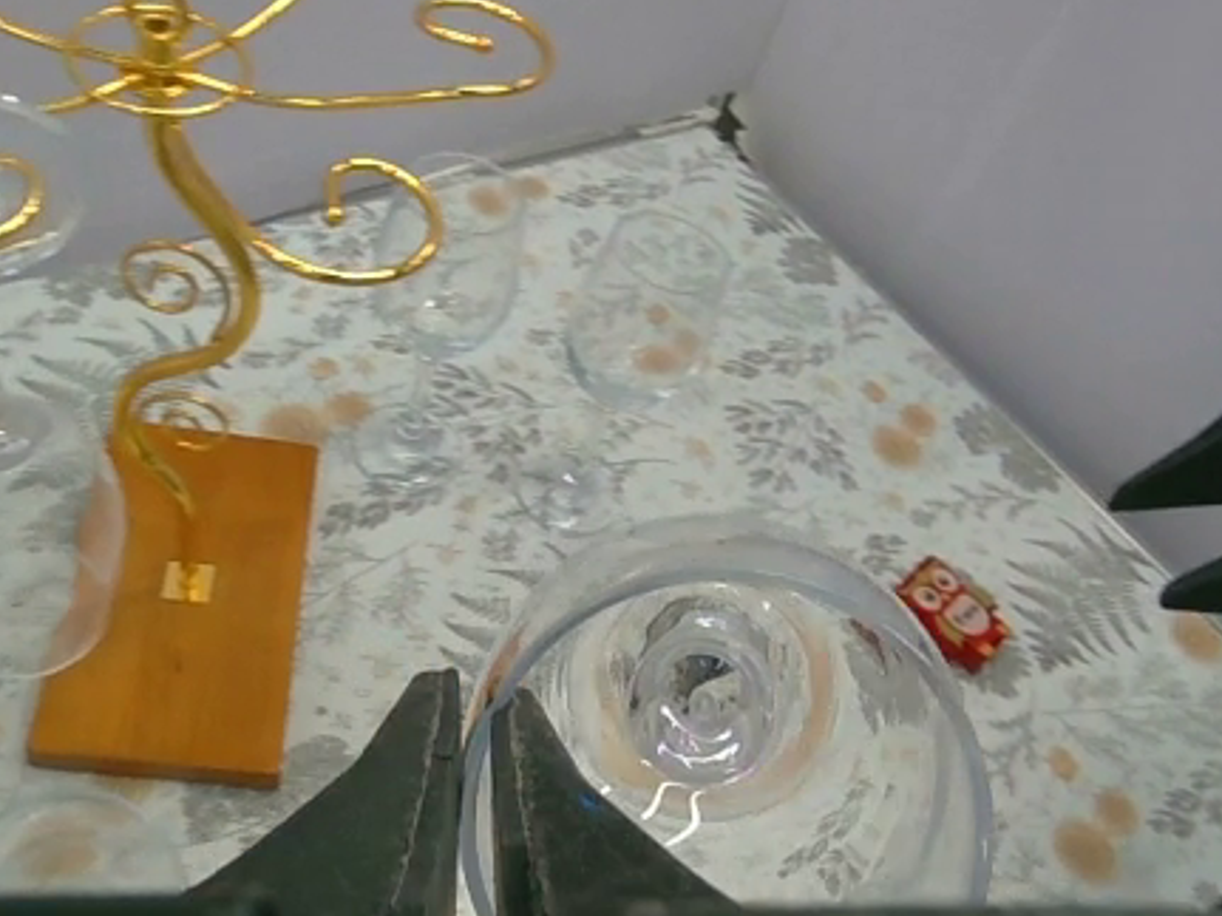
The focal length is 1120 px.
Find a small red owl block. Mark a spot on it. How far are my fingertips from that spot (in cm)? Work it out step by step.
Where the fingertips would meet: pixel (477, 706), depth: about 14.9 cm
Small red owl block: pixel (954, 611), depth: about 69.4 cm
Forward = object depth - fingertip depth = 69.4 - 14.9 = 54.5 cm
Right of the fingertips: about 29.3 cm
Down from the fingertips: about 0.7 cm
Distance = sqrt(forward^2 + right^2 + down^2) = sqrt(54.5^2 + 29.3^2 + 0.7^2) = 61.9 cm
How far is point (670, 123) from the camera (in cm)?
98.2
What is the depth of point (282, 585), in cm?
60.0
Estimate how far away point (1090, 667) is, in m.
0.717
